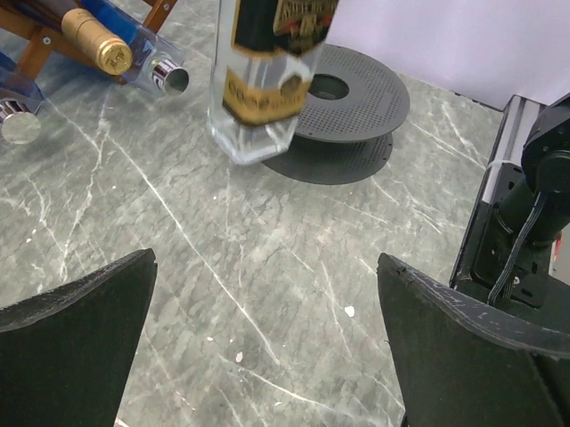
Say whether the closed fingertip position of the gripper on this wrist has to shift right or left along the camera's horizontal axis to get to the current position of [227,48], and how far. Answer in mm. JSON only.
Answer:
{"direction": "left", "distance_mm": 33}

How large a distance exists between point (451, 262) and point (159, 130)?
0.366m

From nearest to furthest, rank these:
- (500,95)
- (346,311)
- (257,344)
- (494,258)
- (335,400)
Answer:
(335,400), (257,344), (346,311), (494,258), (500,95)

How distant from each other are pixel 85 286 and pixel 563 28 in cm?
67.4

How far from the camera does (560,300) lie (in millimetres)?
376

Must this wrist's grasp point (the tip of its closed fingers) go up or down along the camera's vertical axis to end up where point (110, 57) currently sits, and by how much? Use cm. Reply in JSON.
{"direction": "up", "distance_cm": 14.4}

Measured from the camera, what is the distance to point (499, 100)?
2.071 feet

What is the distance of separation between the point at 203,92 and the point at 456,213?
361mm

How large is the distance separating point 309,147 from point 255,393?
28.7cm

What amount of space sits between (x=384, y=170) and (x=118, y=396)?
0.409m

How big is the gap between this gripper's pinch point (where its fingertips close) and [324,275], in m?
0.227

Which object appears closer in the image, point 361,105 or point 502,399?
point 502,399

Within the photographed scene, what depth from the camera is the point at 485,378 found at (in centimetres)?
7.1

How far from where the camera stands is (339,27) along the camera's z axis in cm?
68.2

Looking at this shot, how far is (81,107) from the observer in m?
0.482

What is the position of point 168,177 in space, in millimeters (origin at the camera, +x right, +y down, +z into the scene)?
(-129, -40, 424)

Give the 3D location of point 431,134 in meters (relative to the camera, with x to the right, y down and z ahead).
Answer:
(0.200, -0.108, 0.527)

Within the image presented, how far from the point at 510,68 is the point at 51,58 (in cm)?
68.4

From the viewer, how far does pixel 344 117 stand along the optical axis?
41.8 centimetres

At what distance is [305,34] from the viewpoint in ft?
0.846

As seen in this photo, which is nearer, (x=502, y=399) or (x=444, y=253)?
(x=502, y=399)

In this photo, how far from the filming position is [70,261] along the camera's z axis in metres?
0.346

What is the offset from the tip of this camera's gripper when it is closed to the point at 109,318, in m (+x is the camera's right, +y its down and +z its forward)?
(-0.043, 0.012, -0.040)

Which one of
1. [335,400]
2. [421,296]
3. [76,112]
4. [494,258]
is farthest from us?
[76,112]

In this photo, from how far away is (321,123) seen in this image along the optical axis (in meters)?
0.407

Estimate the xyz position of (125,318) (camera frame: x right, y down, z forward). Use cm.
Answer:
(-5.1, 3.3, 12.0)
